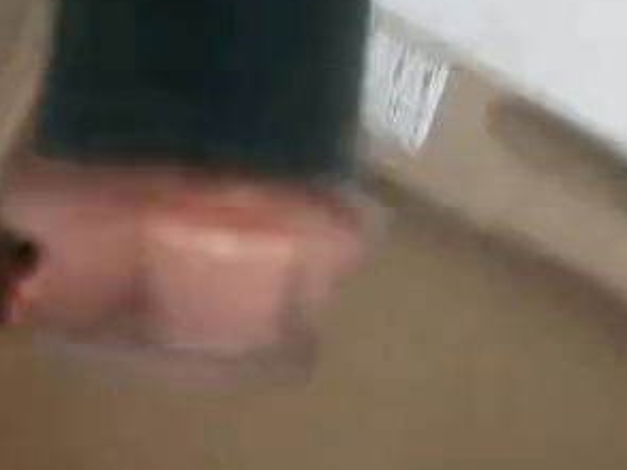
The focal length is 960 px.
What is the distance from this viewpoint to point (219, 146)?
0.079 m

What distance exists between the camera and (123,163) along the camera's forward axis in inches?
3.15

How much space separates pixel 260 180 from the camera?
79 millimetres

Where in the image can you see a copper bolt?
[178,257]

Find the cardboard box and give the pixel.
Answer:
(617,201)

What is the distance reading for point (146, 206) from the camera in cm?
7.9
